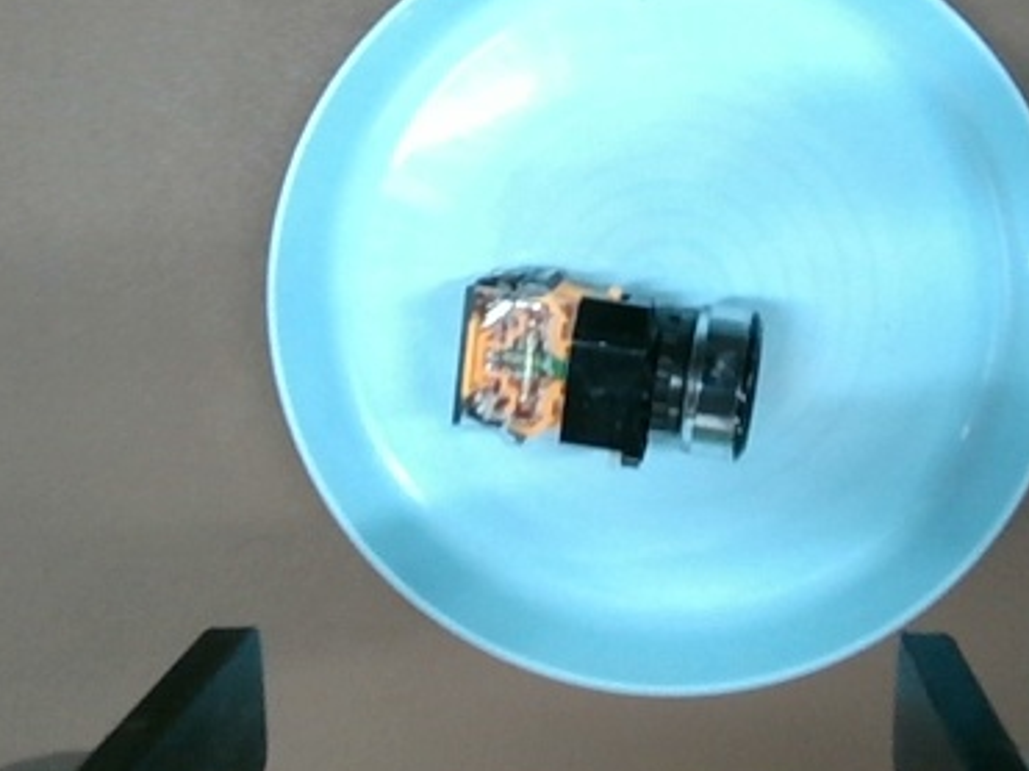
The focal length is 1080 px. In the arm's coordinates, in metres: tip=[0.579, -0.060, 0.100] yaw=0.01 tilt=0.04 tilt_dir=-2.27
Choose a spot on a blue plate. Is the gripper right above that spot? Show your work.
Blue plate: pixel (919, 79)
Where the gripper would land: (618, 484)
Gap right in the image ≈ 0.072 m
Gap up in the image ≈ 0.098 m
Image right, in the arm's axes = (cos(yaw), sin(yaw)) = (cos(0.01), sin(0.01)) = (1.000, 0.010)
Image up, in the arm's axes = (-sin(yaw), cos(yaw)) = (-0.010, 1.000)
Move = gap right * image right + gap up * image up = 0.072 * (1.000, 0.010) + 0.098 * (-0.010, 1.000) = (0.071, 0.099) m
New position = tip + move = (0.579, -0.060) + (0.071, 0.099) = (0.650, 0.039) m
Length of the move = sqrt(0.071^2 + 0.099^2) = 0.122 m
Lined up (within 0.02 m)? 0.122 >= 0.02, so no
